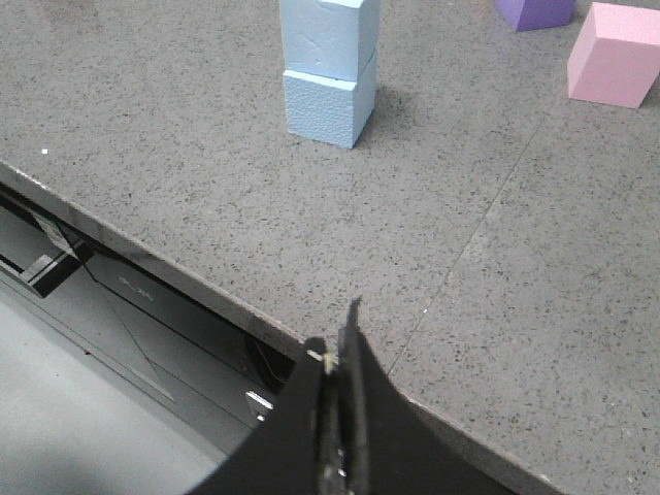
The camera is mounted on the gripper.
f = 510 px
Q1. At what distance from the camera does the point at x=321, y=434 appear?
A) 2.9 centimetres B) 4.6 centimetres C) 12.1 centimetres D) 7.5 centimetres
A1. D)

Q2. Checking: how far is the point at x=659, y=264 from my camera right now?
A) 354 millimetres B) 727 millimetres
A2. A)

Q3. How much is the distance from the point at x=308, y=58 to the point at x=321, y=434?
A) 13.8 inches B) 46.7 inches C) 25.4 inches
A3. A)

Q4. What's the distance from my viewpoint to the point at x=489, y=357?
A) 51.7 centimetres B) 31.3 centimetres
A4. B)

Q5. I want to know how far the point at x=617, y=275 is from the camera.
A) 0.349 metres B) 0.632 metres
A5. A)

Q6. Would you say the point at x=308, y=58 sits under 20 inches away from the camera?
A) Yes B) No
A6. A)

